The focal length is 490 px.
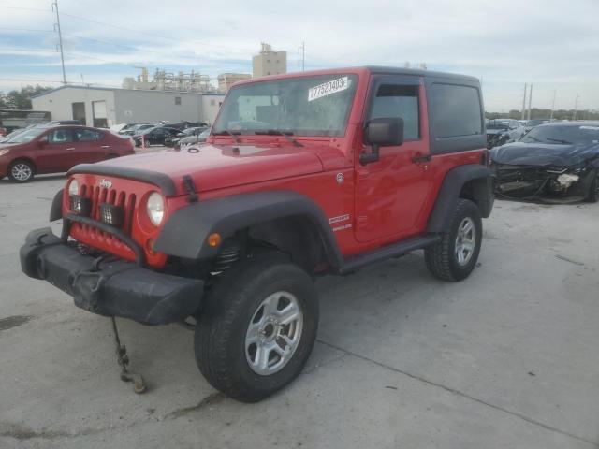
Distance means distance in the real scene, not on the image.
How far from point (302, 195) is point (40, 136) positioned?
479 inches

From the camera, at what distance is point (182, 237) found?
2.51 m

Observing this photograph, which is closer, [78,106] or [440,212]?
[440,212]

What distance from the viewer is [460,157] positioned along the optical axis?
4.83 m

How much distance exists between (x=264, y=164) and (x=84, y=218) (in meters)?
1.20

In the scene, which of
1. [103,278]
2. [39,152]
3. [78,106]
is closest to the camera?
[103,278]

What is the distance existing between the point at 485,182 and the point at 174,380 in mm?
3764

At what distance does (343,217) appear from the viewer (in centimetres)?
353

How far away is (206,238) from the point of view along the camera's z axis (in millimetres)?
2465

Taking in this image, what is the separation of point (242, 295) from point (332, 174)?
1.14 m

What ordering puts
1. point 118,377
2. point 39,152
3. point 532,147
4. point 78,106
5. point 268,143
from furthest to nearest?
point 78,106 > point 39,152 > point 532,147 > point 268,143 > point 118,377

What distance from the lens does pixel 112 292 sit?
2.54m

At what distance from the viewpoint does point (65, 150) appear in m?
13.2

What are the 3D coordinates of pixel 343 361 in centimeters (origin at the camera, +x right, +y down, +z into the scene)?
(30, 96, 342)

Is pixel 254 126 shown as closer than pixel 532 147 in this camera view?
Yes

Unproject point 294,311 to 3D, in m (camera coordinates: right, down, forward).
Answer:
(-0.03, 0.55, 3.10)

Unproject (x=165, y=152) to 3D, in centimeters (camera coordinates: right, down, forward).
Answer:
(-103, -55, 376)

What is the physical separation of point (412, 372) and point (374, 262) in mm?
916

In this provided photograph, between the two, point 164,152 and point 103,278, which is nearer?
point 103,278

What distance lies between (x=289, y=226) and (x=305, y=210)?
0.33 m

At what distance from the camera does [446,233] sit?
15.3ft

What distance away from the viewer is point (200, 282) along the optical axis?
8.36 ft

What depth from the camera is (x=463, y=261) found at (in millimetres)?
5051
